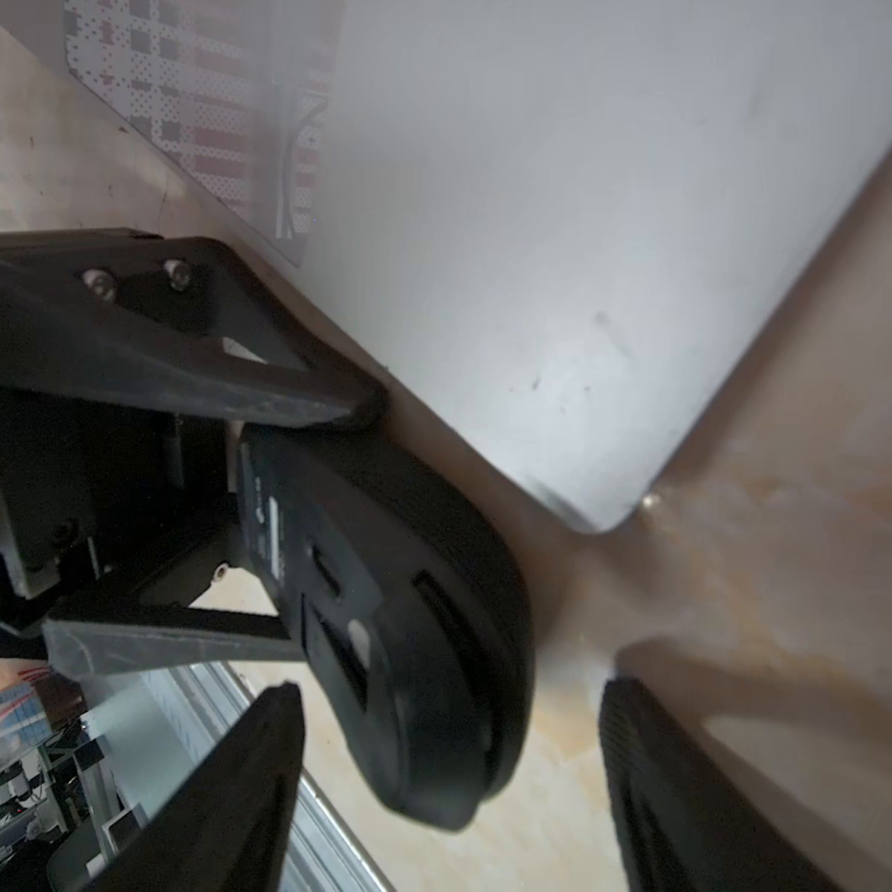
To line up on the black mouse at (421, 588), the camera view shows the gripper should go up.
Along the camera's viewing axis, the black mouse at (421, 588) is 8.3 cm out.
